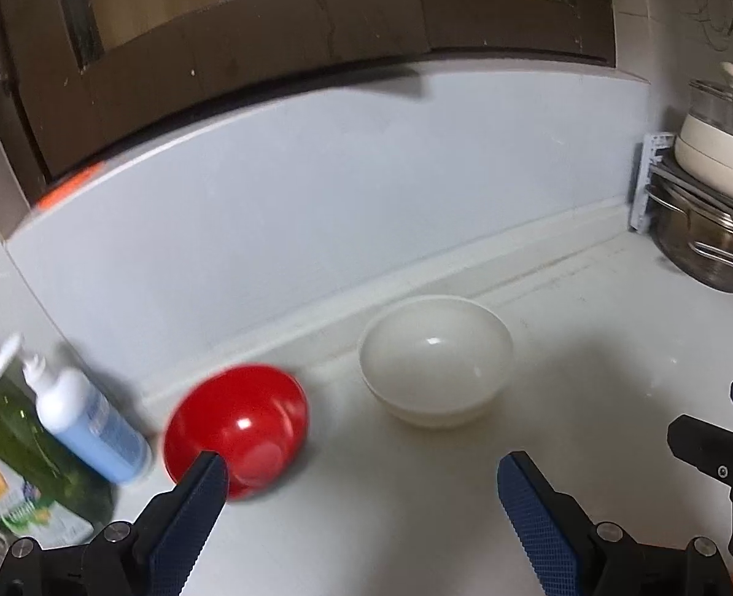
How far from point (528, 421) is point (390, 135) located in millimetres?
267

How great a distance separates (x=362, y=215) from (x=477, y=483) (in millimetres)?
243

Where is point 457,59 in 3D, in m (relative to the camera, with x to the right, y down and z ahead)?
(0.090, -0.244, 0.319)

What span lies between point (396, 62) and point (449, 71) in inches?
1.83

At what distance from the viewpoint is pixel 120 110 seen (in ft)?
0.738

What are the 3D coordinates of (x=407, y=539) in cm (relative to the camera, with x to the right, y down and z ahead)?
(3.0, 16.9, 22.7)

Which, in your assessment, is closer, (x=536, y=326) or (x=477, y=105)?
(x=477, y=105)

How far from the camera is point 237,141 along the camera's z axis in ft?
0.830

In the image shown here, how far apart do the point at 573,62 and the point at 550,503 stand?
0.520 m

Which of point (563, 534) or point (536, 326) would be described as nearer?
point (563, 534)

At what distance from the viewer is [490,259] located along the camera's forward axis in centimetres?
40.4

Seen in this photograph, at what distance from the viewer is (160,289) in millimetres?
285

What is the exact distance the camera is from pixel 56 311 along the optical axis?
24.4 centimetres

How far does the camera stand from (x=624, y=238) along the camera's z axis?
1.580 feet

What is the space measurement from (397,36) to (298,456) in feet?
1.110

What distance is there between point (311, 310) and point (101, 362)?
0.697 ft

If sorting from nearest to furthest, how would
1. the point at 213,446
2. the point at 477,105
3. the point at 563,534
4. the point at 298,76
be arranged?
the point at 563,534, the point at 298,76, the point at 213,446, the point at 477,105

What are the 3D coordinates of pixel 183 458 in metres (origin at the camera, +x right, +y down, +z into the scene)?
(-0.145, 0.121, 0.252)

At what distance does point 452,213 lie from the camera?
0.369 meters

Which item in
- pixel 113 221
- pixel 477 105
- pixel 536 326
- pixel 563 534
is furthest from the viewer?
pixel 536 326

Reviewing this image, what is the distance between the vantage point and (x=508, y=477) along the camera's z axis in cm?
9.5

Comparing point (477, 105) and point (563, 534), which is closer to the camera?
point (563, 534)

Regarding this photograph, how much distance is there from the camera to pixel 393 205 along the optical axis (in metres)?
0.338
